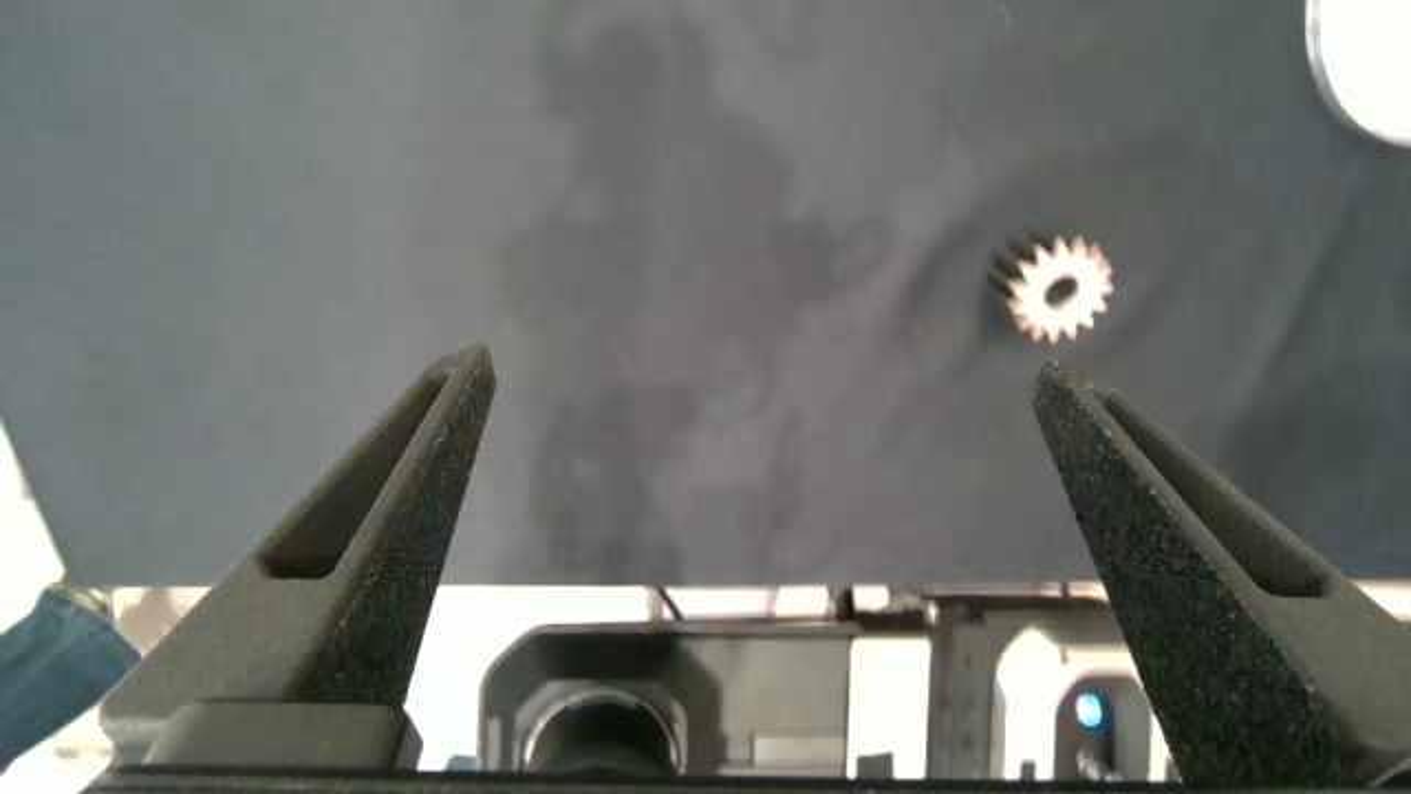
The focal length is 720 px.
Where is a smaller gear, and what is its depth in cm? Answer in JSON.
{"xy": [1050, 283], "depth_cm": 29.7}
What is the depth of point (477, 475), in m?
0.338
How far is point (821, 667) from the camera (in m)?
0.456
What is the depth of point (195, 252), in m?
0.282
